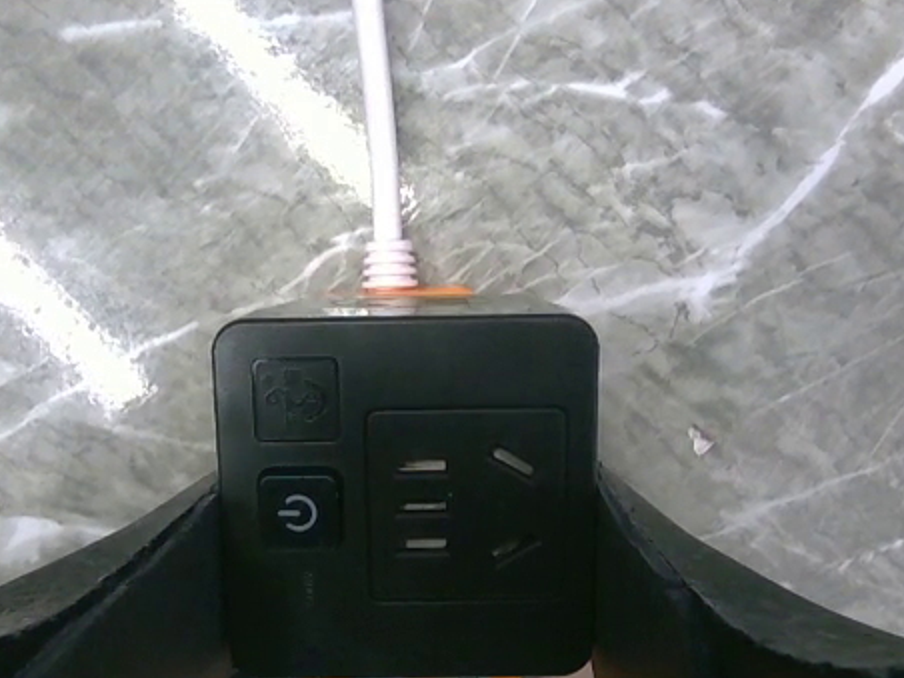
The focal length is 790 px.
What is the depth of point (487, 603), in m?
0.125
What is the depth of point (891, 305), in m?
0.215
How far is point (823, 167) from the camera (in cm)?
20.8
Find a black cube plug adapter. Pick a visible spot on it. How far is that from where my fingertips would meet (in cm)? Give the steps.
Where the fingertips would meet: pixel (410, 481), depth ≈ 14.9 cm
Black cube plug adapter: pixel (409, 439), depth ≈ 12.1 cm
Forward = object depth − fingertip depth = 12.1 − 14.9 = -2.8 cm
Right of the fingertips ≈ 0.1 cm
Down from the fingertips ≈ -1.0 cm
Distance = √(forward² + right² + down²) = √((-2.8)² + 0.1² + (-1.0)²) = 3.0 cm
